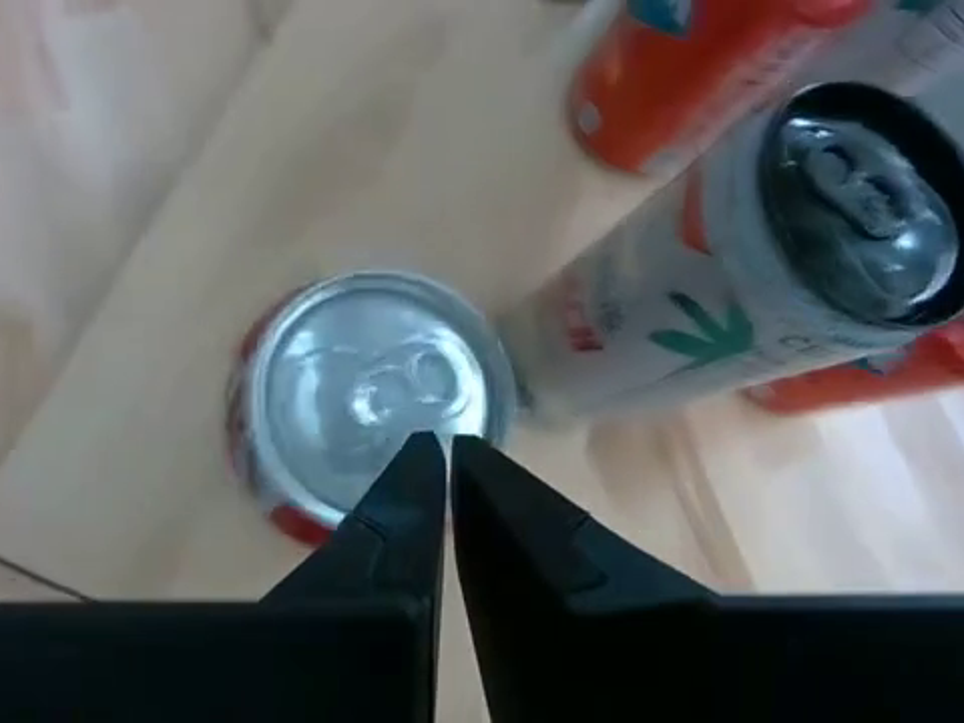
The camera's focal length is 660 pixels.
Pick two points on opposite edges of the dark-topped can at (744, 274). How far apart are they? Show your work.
Physical size ≈ 5.3 cm
Opposite edges: (709, 150), (773, 376)
Apparent size = sqrt((773 - 709)^2 + (376 - 150)^2) = 235 px
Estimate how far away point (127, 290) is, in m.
0.25
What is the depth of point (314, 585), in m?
0.06
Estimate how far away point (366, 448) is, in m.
0.13
